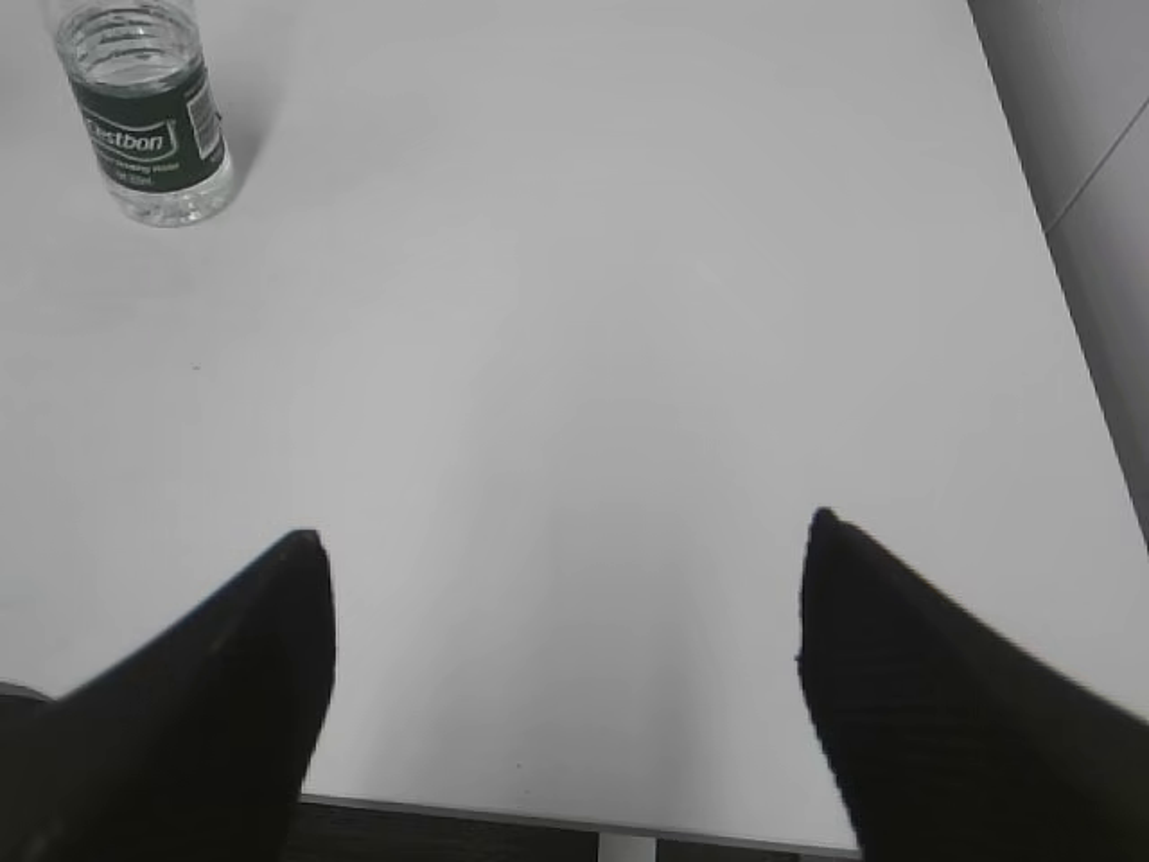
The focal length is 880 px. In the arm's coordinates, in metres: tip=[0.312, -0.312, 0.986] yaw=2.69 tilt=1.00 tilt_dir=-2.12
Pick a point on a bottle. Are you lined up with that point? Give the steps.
Bottle: pixel (148, 114)
Where the gripper would land, going straight down: (467, 825)
Gap right in the picture ≈ -0.162 m
Gap up in the picture ≈ 0.291 m
Picture right, in the arm's axes = (cos(yaw), sin(yaw)) = (cos(2.69), sin(2.69)) = (-0.900, 0.436)
Picture up, in the arm's axes = (-sin(yaw), cos(yaw)) = (-0.436, -0.900)
Move = gap right × picture right + gap up × picture up = -0.162 × (-0.900, 0.436) + 0.291 × (-0.436, -0.900) = (0.019, -0.333) m
Goal = tip + move = (0.312, -0.312) + (0.019, -0.333) = (0.331, -0.645) m
Distance to move = √(0.019² + (-0.333)²) = 0.334 m
Lined up (within 0.02 m)? 0.334 ≥ 0.02, so no
